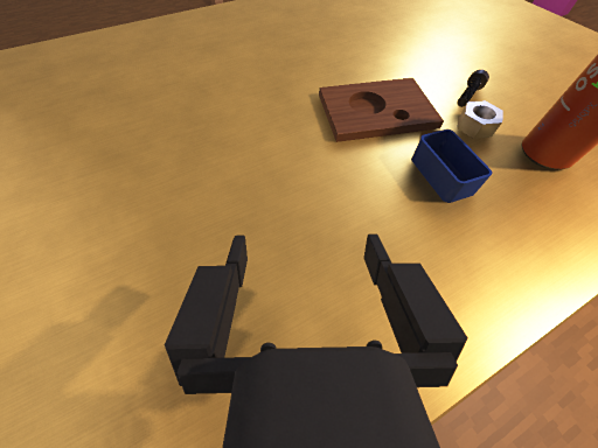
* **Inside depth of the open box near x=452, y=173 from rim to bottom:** 1.0 inches
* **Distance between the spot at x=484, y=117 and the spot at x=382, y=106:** 4.6 inches
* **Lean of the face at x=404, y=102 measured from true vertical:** 90°
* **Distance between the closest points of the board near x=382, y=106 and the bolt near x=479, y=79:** 1.3 inches
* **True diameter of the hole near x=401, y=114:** 0.8 inches
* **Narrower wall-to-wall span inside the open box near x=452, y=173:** 1.3 inches
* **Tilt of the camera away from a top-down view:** 32°
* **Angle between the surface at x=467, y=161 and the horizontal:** 90°
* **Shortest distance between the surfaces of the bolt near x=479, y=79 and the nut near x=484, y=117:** 0.3 inches
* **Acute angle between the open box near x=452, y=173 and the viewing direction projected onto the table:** 20°
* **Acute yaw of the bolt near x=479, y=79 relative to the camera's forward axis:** 36°
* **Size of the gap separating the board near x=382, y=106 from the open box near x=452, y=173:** 1.3 inches
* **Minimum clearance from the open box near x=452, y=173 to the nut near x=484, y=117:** 1.8 inches
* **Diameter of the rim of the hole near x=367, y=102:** 1.8 inches
